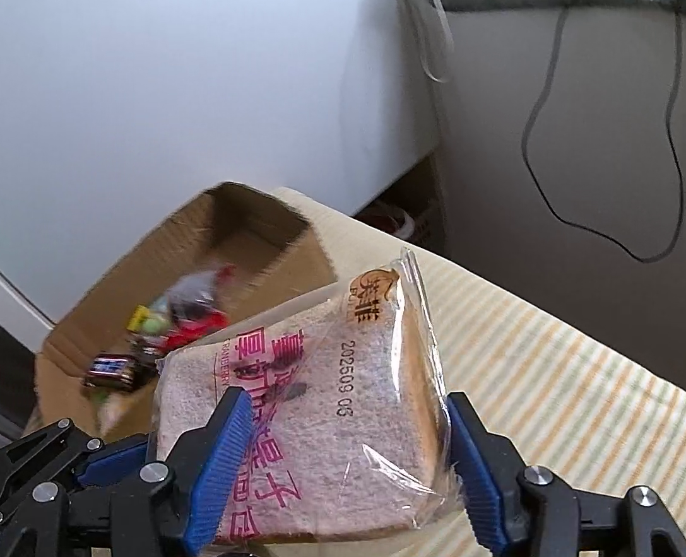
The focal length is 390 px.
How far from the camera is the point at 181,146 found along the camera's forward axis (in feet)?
1.231

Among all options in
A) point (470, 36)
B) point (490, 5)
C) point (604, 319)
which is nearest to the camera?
point (490, 5)

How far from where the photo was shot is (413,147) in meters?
0.590

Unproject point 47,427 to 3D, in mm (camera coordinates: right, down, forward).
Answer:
(-146, 71, 139)

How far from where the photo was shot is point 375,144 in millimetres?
539

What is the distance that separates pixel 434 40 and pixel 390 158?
0.196 metres

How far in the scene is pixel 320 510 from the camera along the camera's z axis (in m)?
0.094

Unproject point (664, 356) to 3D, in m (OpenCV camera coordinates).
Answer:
(0.519, 0.116, 0.457)

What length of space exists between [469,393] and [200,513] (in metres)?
0.177

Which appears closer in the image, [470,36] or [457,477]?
[457,477]

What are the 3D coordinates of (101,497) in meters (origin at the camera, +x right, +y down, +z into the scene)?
(-0.056, 0.050, 0.066)

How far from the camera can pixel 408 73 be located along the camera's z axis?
1.693 feet

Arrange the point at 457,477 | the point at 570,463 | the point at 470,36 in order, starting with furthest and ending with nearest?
the point at 470,36 > the point at 570,463 > the point at 457,477

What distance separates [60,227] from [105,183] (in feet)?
0.215

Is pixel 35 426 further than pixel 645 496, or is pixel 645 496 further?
pixel 35 426

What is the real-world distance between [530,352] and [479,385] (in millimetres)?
38

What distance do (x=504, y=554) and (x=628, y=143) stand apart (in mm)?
457

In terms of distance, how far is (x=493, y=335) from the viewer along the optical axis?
0.754 feet

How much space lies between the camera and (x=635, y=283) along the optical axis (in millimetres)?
438

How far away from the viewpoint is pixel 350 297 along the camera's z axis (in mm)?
132

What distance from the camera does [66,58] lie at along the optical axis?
9.92 inches

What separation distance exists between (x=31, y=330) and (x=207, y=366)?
335 mm
